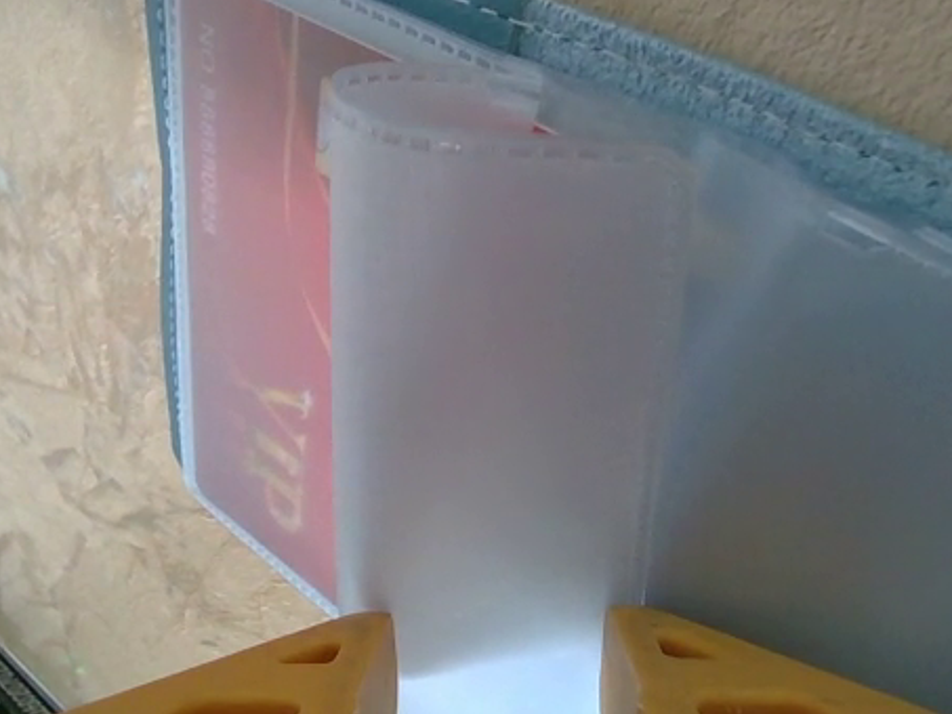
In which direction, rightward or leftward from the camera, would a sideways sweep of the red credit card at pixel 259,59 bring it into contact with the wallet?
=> Rightward
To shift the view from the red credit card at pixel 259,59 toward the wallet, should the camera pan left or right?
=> Right
